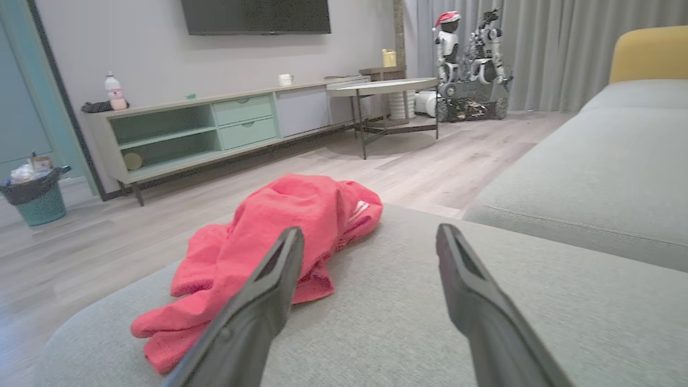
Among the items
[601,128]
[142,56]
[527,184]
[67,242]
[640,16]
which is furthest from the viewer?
[640,16]

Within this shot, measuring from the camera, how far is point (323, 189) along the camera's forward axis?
356mm

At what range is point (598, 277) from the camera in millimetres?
304

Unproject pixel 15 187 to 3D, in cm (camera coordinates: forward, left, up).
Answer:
(166.9, 161.8, 3.0)

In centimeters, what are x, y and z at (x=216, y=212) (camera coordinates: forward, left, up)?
(167.4, 62.8, -9.5)

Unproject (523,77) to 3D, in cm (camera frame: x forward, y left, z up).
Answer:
(334.7, -185.5, 120.2)

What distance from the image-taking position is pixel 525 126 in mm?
2711

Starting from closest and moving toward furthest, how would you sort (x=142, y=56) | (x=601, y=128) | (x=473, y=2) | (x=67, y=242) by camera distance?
(x=601, y=128) → (x=67, y=242) → (x=142, y=56) → (x=473, y=2)

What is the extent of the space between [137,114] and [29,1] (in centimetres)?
69.8

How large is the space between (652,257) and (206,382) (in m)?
0.581

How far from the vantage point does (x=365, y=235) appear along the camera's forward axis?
44.7cm

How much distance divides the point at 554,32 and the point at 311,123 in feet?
8.172

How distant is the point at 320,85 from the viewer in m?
2.626

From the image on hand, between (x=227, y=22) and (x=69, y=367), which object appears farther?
(x=227, y=22)

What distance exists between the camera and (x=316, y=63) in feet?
9.854

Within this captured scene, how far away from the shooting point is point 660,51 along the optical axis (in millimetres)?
1985

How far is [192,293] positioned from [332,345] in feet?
0.579

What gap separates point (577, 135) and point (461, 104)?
2.501m

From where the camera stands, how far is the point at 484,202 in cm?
61.3

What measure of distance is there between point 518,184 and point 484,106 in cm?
284.2

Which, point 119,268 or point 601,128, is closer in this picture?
point 601,128

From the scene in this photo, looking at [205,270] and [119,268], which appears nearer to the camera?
[205,270]

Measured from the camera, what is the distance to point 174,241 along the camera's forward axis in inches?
55.94
